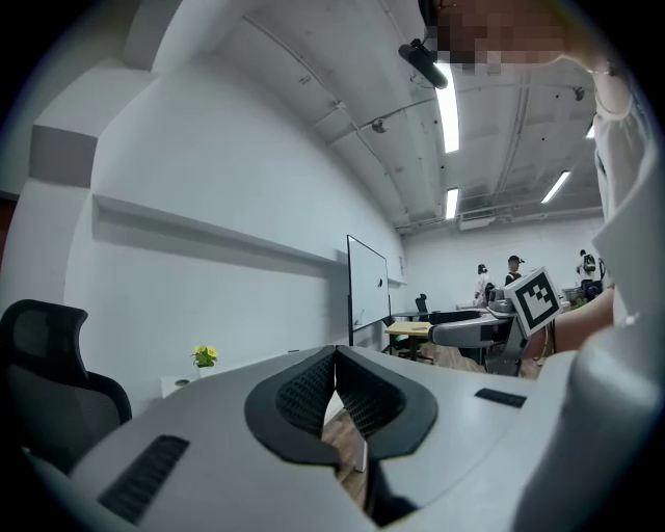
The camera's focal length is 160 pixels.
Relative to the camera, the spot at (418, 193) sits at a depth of 328 centimetres.
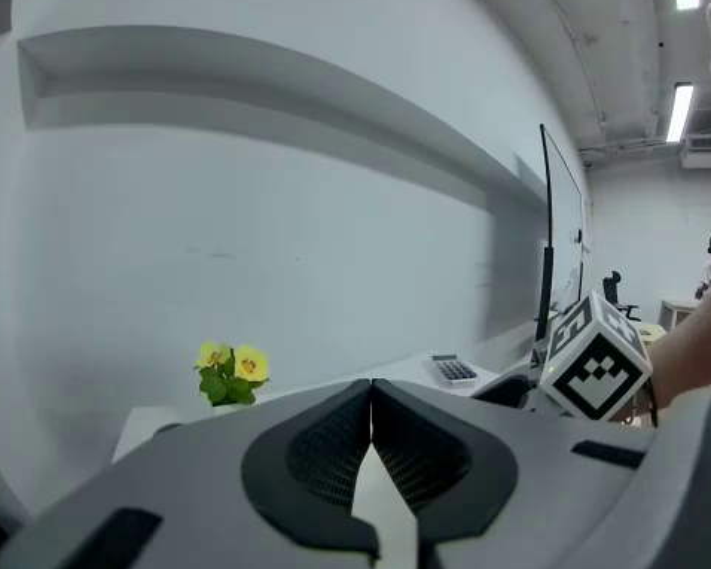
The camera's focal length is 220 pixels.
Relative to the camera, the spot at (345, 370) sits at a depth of 67 centimetres.
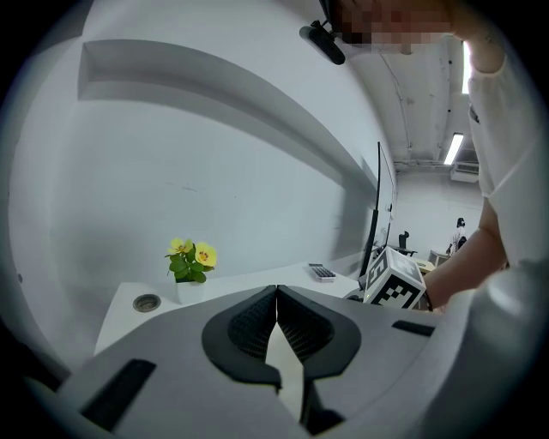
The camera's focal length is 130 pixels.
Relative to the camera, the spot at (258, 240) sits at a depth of 61 centimetres.
